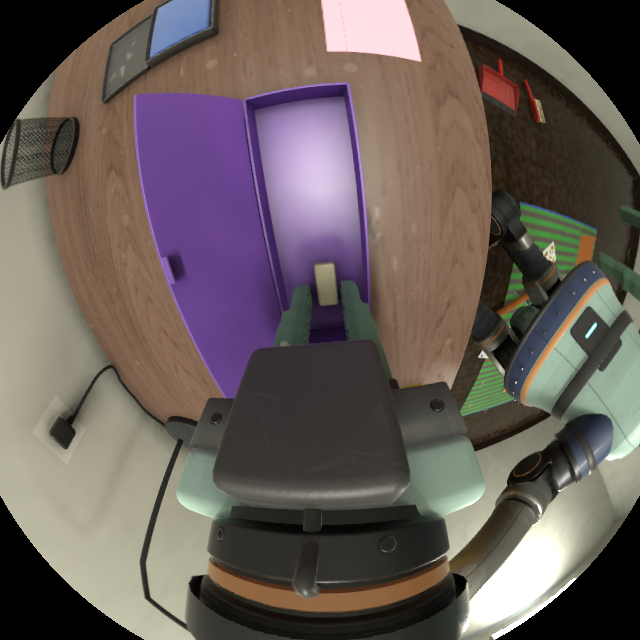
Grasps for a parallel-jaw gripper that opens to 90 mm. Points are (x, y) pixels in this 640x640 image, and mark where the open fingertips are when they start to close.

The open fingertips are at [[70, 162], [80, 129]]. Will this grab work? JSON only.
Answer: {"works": false, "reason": "finger_hits_object"}

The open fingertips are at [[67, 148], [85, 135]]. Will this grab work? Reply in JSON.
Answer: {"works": true}

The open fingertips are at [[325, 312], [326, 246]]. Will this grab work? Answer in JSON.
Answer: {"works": true}

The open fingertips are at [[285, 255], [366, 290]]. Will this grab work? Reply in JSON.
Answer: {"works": false, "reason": "blocked"}

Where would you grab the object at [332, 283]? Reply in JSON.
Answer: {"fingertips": [[303, 283], [349, 279]]}

